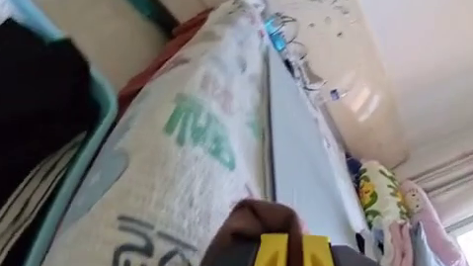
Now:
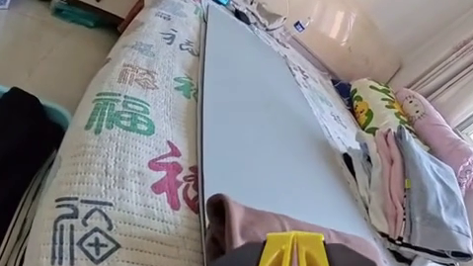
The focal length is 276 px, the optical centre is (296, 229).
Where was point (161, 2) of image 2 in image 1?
[234, 24]
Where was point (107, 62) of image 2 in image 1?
[183, 63]
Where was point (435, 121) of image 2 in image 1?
[432, 218]
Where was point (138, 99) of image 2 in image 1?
[220, 121]
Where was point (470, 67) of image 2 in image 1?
out of view
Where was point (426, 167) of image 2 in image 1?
out of view
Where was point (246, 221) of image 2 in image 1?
out of view
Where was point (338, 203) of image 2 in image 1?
out of view
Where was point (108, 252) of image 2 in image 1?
out of view
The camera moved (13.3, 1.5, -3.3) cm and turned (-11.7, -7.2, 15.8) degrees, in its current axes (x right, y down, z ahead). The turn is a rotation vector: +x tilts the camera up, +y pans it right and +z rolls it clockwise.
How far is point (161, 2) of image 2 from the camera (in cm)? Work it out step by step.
Same point in image 1: (234, 24)
Lens distortion: too large to triangulate
Depth ≈ 64.5 cm
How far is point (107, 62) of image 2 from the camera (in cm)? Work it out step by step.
Same point in image 1: (183, 63)
Lens distortion: too large to triangulate
Depth ≈ 38.2 cm
